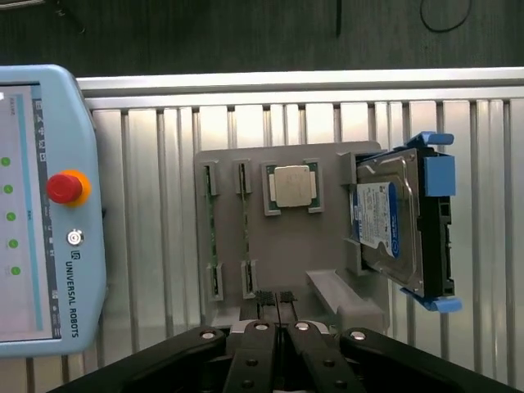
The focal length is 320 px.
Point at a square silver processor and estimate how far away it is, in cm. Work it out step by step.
Position in the image: (290, 183)
Endpoints: (289, 166), (293, 206)
Size in pixels = sqrt((293 - 289)**2 + (206 - 166)**2) = 40 px
Actual size ~ 4.3 cm
Distance from the camera = focal length * actual size / size in pixels = 320 * 4.3 / 40 = 34.4 cm
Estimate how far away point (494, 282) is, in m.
0.377
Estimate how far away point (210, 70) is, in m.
1.193
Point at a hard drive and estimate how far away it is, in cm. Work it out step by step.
Position in the image: (401, 212)
Endpoints: (402, 150), (402, 286)
Size in pixels = 286 - 150 = 136 px
Actual size ~ 10.2 cm
Distance from the camera = focal length * actual size / size in pixels = 320 * 10.2 / 136 = 24.0 cm
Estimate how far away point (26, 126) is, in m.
0.321
